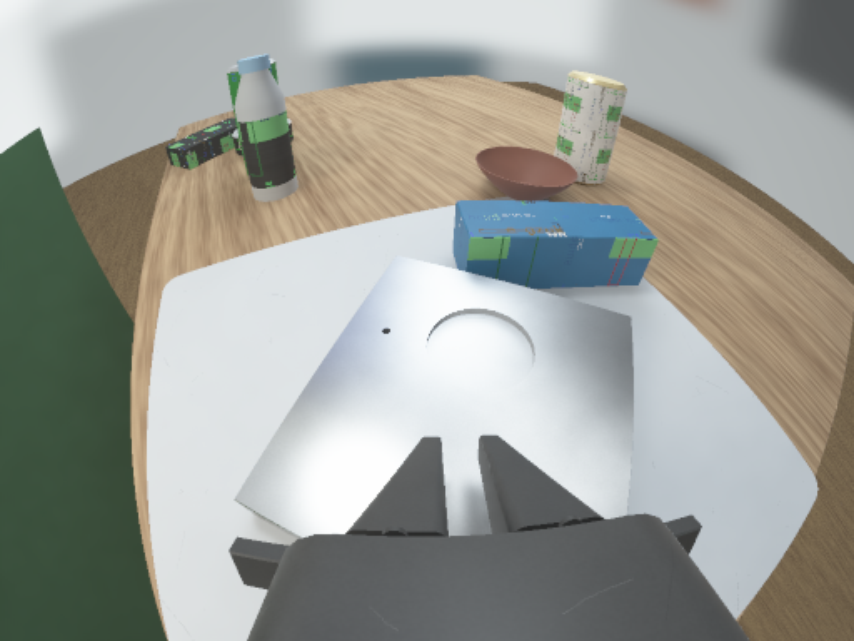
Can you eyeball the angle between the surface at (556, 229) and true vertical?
88°
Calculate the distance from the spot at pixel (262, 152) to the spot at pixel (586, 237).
285mm
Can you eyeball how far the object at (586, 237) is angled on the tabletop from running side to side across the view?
6°
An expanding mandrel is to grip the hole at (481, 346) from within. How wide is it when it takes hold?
55mm
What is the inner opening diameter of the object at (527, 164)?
99mm
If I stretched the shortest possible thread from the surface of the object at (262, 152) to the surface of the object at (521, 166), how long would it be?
179mm
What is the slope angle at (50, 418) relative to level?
90°
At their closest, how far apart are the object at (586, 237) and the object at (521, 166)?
49mm
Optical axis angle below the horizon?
46°
